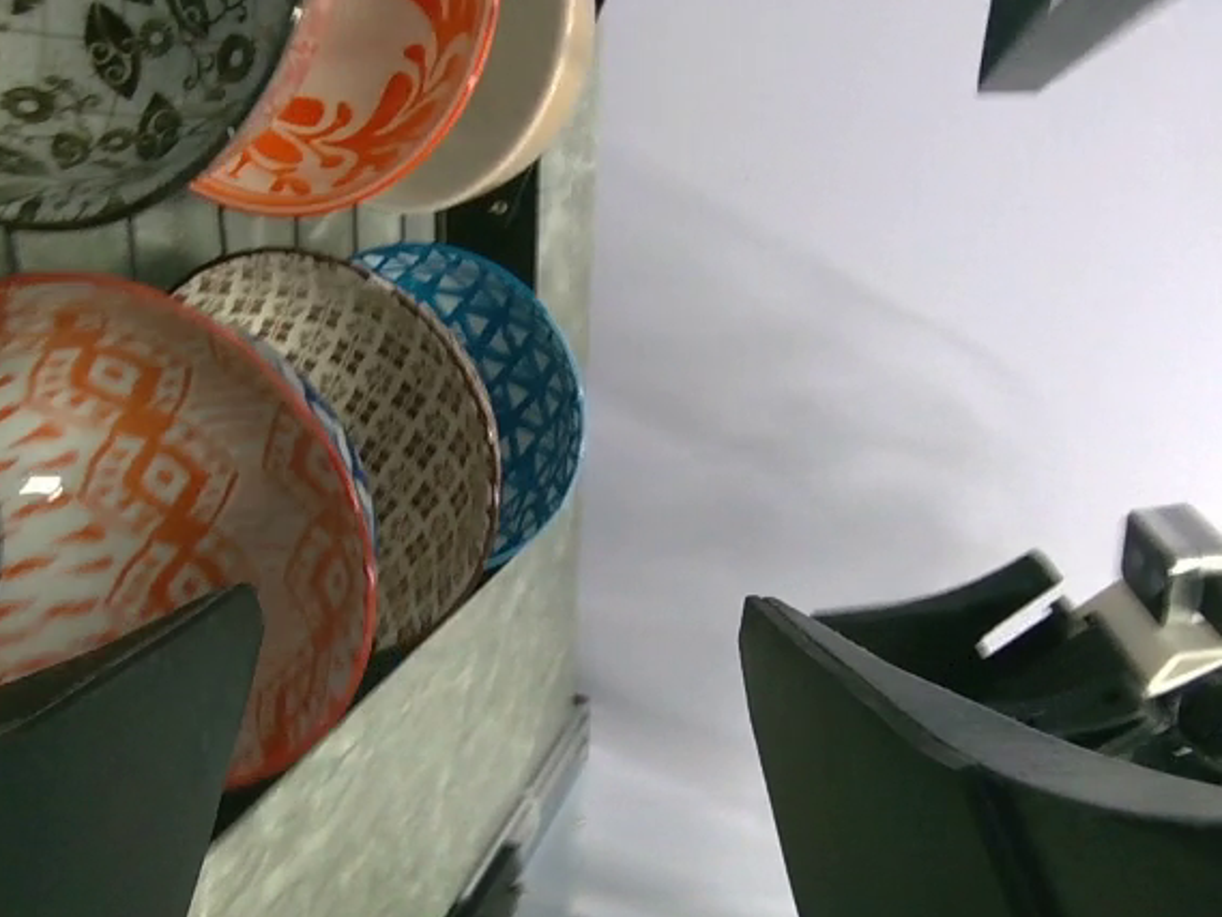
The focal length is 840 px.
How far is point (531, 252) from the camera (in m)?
0.36
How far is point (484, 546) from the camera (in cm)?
22.8
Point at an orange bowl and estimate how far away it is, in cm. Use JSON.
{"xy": [389, 84], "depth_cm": 23.5}
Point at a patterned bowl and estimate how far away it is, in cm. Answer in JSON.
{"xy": [428, 552], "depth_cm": 24.0}
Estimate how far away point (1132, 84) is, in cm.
52.1
